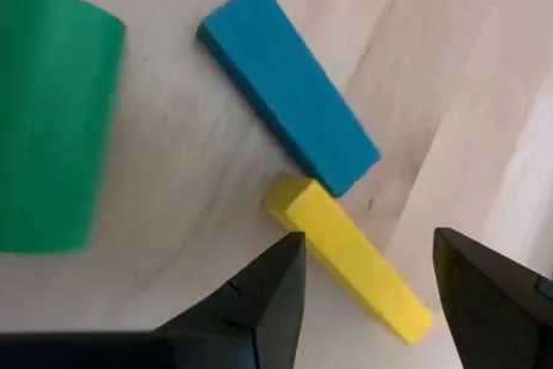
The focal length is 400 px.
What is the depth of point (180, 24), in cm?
12.5
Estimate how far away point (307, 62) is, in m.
0.128
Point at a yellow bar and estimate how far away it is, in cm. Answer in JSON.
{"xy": [302, 205], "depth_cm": 12.3}
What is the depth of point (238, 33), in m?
0.119
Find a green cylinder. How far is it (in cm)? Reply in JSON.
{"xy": [51, 43], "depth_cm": 8.9}
